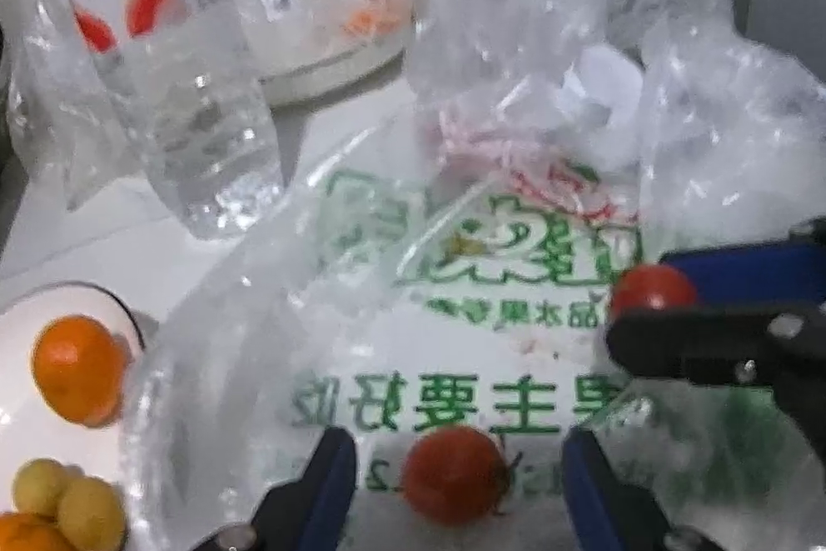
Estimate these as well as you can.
**Question:** In a mirrored copy of this image, which would be further left, the orange at pixel (81, 361) or the red tomato at pixel (455, 474)?
**Answer:** The red tomato

**Question:** If the red tomato at pixel (455, 474) is struck on the side facing toward the orange at pixel (81, 361), which way does it get knocked from the camera's view, left or right?
**Answer:** Right

**Question:** Zoomed in at the top of this image and scrolling down, which of the orange at pixel (81, 361) or the red tomato at pixel (455, 474) comes into view first?
**Answer:** The orange

